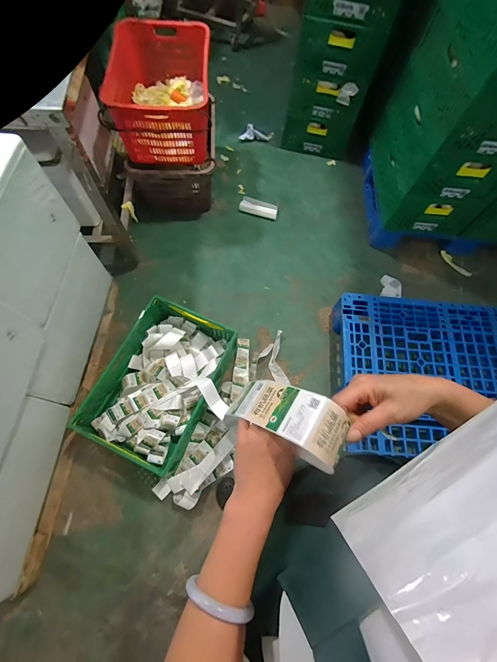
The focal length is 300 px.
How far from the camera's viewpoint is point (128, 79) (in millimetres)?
1471

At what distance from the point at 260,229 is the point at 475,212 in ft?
3.356

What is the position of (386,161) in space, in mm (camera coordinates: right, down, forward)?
(699, -859, 1500)

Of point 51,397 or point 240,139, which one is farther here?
point 240,139

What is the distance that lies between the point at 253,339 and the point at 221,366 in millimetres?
248

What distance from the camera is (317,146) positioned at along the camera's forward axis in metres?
1.863

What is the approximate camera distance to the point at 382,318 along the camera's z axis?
1.315 meters

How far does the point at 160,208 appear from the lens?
162.5 centimetres

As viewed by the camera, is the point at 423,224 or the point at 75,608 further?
the point at 423,224

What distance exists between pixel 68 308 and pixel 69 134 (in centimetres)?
53.7

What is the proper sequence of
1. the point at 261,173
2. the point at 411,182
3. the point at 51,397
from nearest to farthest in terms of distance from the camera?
1. the point at 51,397
2. the point at 411,182
3. the point at 261,173

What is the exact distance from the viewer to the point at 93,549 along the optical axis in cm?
109.7

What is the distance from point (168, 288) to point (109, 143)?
0.815 metres

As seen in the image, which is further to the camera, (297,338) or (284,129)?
(284,129)

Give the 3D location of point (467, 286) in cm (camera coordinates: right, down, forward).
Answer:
(122.1, -24.7, 165.0)

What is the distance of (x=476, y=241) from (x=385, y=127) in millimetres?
754

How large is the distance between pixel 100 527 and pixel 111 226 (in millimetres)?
1177

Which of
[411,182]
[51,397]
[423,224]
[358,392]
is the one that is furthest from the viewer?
[423,224]

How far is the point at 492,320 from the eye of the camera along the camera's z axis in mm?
1310

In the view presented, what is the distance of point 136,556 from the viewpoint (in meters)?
1.091

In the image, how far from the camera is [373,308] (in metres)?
1.324

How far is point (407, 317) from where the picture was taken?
1.319 meters

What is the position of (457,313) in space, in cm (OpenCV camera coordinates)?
(93.2, -8.0, 132.1)
